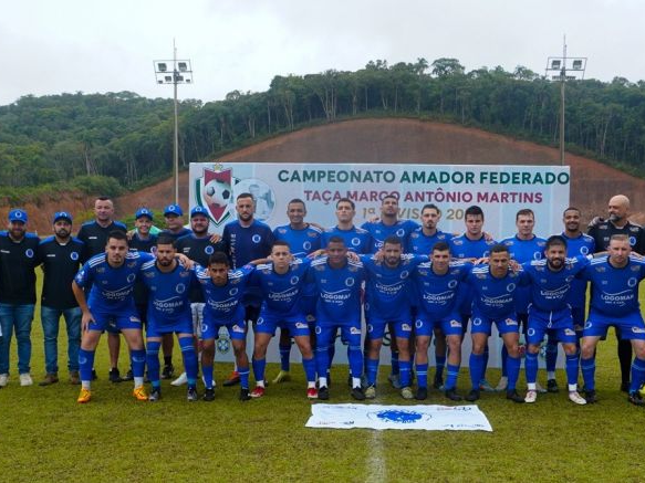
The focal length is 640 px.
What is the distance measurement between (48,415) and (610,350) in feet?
26.3

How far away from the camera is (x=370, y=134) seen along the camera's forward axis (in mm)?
68842

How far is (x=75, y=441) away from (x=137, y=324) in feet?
5.72

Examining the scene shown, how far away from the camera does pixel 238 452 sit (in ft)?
16.4

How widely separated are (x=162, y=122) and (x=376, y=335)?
73.0 metres

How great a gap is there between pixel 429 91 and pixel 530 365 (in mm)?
73302

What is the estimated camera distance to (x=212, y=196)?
904 cm

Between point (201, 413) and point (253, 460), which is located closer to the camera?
point (253, 460)

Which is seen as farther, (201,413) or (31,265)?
(31,265)

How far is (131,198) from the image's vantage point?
63.3 metres

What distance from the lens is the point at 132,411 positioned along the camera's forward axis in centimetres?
628

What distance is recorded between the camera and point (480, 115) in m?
73.1

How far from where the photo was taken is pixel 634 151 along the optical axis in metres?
66.9

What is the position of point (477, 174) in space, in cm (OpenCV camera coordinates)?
(210, -92, 863)

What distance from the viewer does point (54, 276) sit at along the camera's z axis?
24.2 feet

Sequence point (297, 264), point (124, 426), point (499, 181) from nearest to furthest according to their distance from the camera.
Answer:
point (124, 426) < point (297, 264) < point (499, 181)

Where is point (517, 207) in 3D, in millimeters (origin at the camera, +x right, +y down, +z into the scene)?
(2624, -462, 8554)

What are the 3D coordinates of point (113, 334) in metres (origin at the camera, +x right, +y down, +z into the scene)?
(-2.46, 1.09, 7.58)

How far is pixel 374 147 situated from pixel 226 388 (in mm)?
61078

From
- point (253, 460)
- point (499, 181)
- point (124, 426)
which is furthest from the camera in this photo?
point (499, 181)

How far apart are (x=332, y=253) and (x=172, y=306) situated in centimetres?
179

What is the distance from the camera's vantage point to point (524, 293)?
6.92 m
